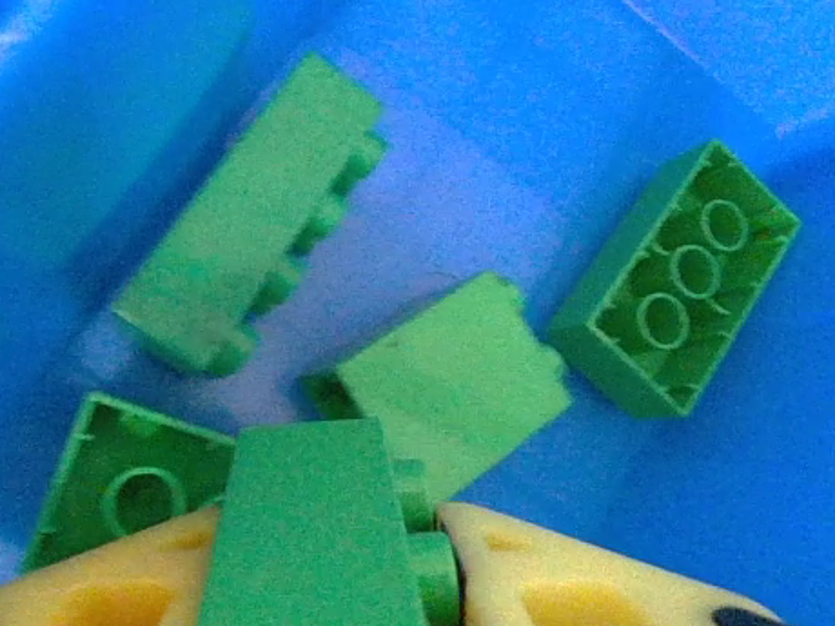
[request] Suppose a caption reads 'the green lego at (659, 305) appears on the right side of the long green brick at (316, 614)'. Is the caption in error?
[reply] No.
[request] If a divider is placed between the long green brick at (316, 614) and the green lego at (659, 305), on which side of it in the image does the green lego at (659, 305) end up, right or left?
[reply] Right.
